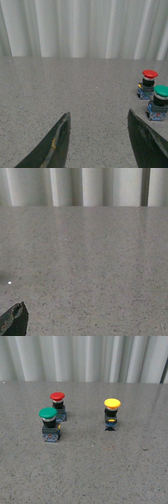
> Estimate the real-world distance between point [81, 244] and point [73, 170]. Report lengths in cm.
~28.3 cm
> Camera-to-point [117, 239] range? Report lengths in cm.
~50.6 cm
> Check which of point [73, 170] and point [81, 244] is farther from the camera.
point [73, 170]
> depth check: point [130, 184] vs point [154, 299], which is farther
point [130, 184]
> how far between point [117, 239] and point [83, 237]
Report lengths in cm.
~7.0 cm
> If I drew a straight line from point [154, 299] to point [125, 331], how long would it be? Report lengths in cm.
~7.3 cm
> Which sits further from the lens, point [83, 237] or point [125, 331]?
point [83, 237]
